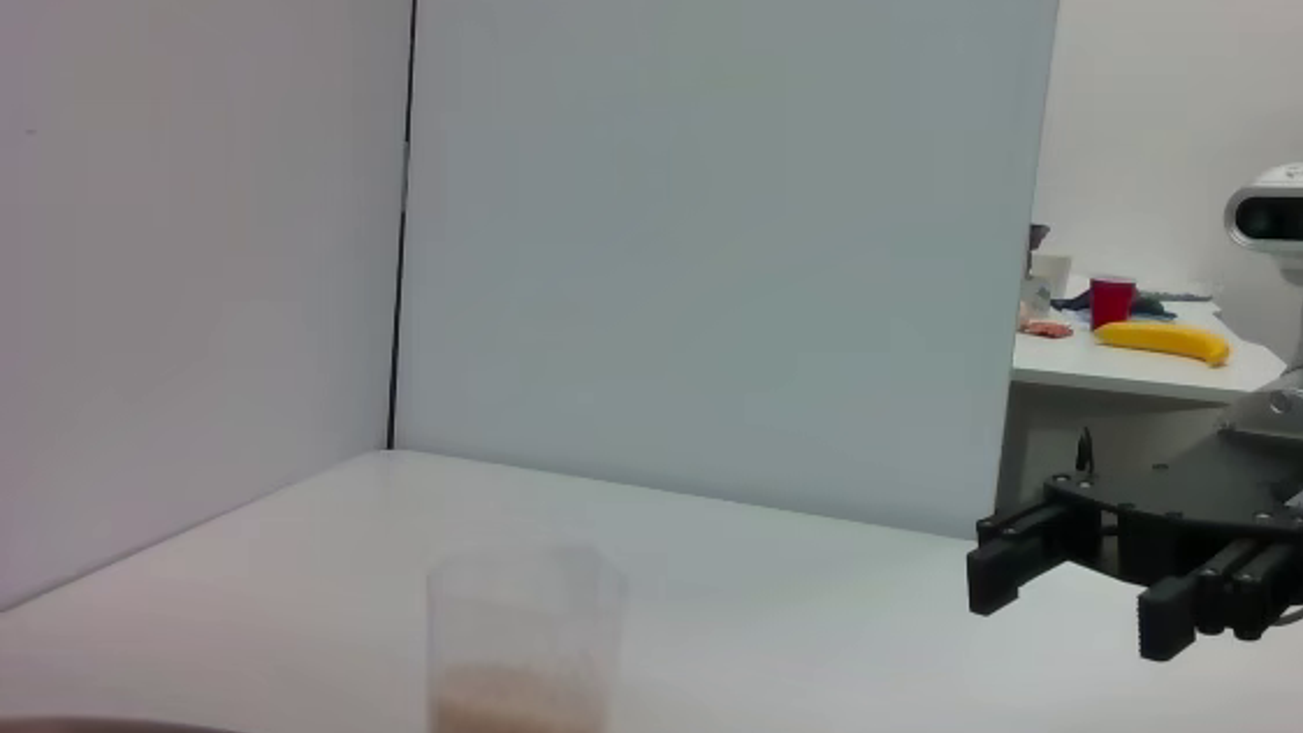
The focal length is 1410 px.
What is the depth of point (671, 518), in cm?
84.2
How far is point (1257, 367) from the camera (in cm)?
186.6
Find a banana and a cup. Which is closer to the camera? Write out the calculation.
Banana: pixel (1202, 344), depth ≈ 189.9 cm
Cup: pixel (522, 618), depth ≈ 47.1 cm
Compare the depths: 47.1 < 189.9
Closer to the camera: cup
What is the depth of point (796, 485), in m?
0.887
